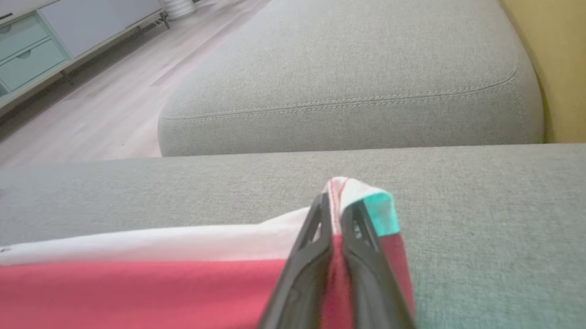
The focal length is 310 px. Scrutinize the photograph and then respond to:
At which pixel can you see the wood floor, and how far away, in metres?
(109, 109), 1.689 metres

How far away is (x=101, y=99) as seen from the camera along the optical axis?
6.131 feet

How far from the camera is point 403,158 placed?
0.212 metres

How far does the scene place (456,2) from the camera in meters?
0.461

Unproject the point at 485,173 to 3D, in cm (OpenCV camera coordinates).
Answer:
(11.8, 0.6, 17.4)

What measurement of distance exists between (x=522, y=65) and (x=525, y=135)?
3.27 inches

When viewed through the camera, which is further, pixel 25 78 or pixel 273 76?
pixel 25 78

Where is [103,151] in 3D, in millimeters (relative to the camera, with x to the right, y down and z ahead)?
(-740, -49, 1308)

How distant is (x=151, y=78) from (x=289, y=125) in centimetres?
175.1

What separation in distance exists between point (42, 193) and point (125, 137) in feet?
3.655

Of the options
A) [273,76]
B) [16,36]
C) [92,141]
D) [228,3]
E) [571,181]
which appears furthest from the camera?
[228,3]

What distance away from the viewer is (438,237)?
5.72 inches

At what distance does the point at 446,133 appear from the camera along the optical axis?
0.333 meters

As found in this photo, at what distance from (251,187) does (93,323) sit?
0.384 ft

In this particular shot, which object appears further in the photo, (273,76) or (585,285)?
(273,76)

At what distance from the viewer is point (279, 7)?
0.694 meters

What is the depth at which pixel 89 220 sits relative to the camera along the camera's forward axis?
0.856 feet

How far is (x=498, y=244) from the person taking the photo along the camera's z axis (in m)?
0.132
